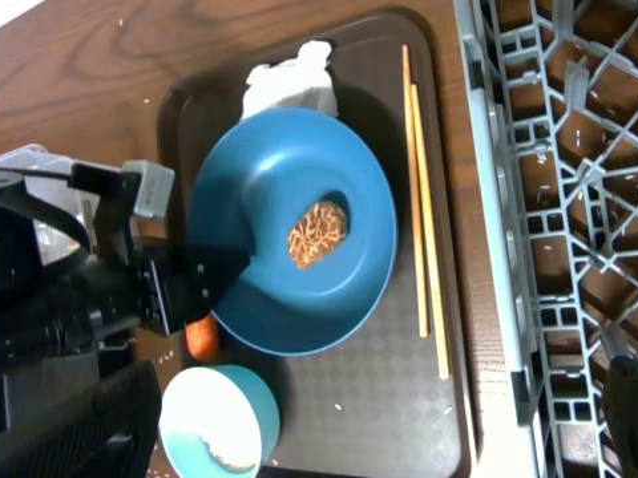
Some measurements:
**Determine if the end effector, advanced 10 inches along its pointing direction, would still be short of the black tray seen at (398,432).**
nope

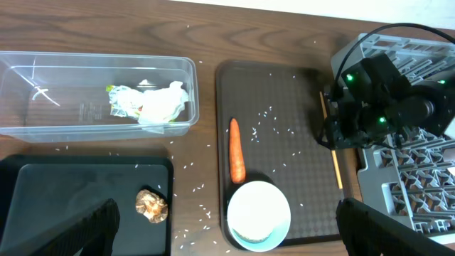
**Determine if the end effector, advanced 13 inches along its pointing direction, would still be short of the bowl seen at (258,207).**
nope

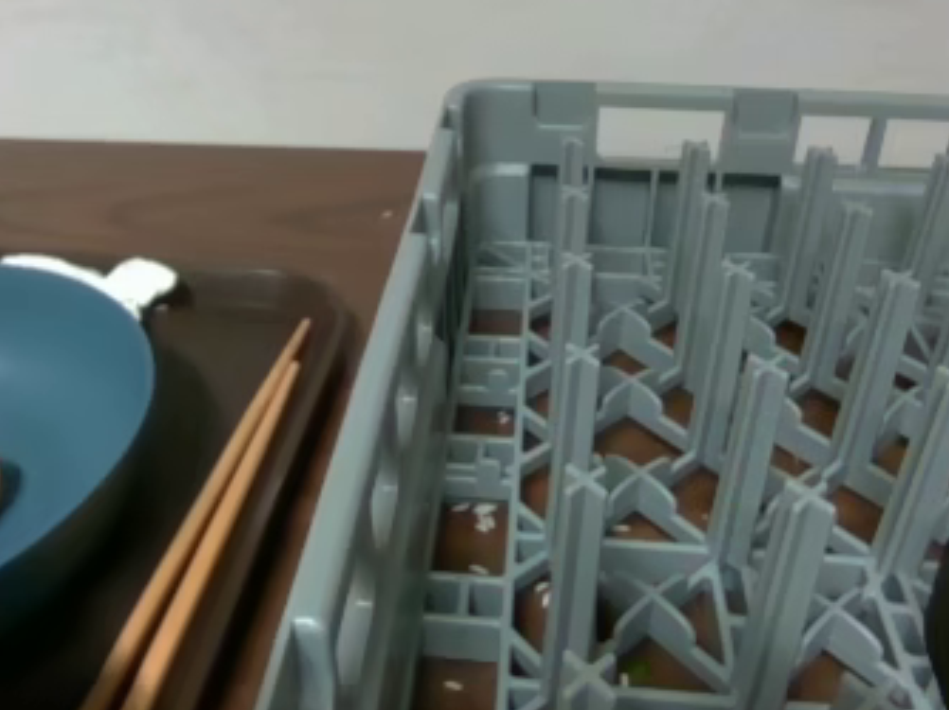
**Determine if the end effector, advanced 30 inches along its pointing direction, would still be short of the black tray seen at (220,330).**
nope

